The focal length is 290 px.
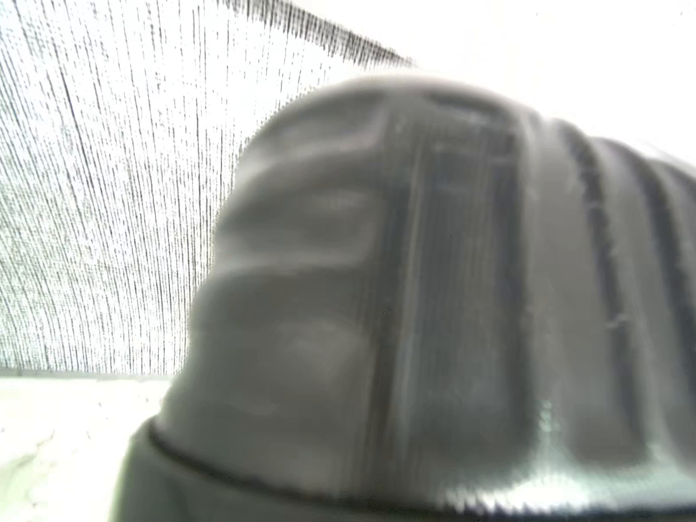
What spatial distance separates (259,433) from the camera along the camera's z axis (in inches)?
3.73

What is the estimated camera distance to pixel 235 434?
0.097 metres

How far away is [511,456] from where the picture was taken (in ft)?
0.300

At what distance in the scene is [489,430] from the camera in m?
0.093

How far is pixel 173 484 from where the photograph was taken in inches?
3.19

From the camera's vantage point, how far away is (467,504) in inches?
3.19

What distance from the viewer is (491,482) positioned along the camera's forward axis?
71 mm

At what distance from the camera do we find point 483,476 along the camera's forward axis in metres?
0.078
